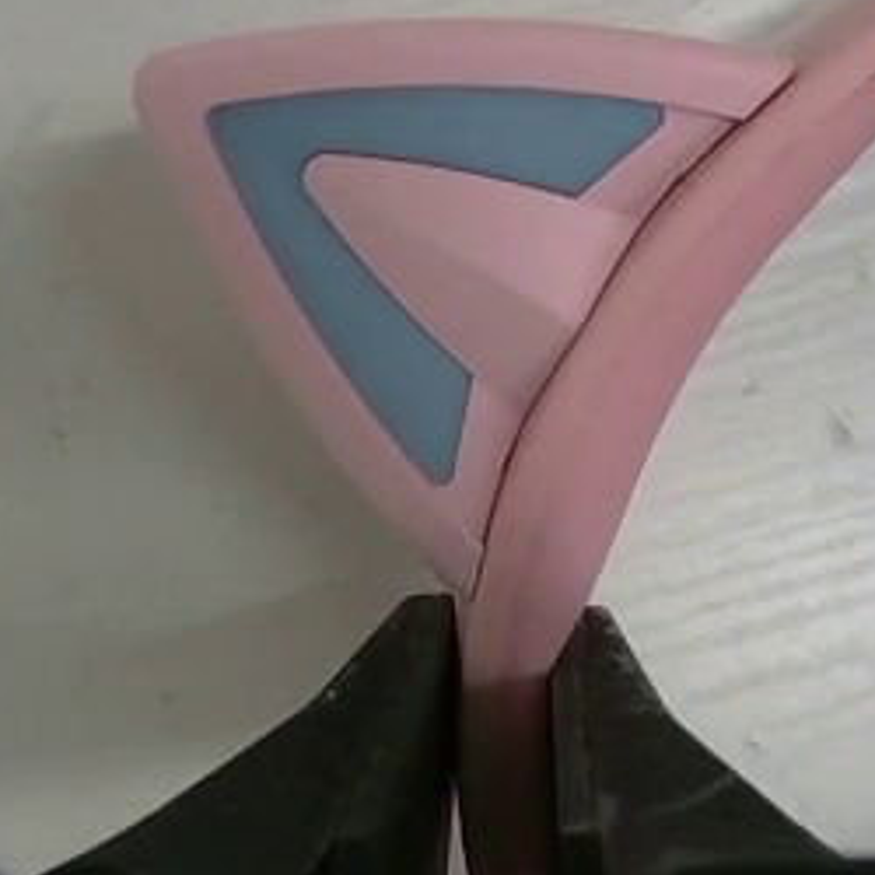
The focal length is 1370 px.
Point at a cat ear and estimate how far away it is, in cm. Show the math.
Pixel: (421, 197)
Edges: (182, 49), (591, 306)
Span in pixels = √((591 - 182)² + (306 - 49)²) = 483 px
Real span ≈ 4.3 cm
Distance from the camera = focal length · real span / span in pixels = 1370 · 4.3 / 483 = 12.2 cm
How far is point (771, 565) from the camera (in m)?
0.172
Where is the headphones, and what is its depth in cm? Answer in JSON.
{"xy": [484, 232], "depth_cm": 12.5}
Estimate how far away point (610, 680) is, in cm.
11.5
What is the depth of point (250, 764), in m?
0.096
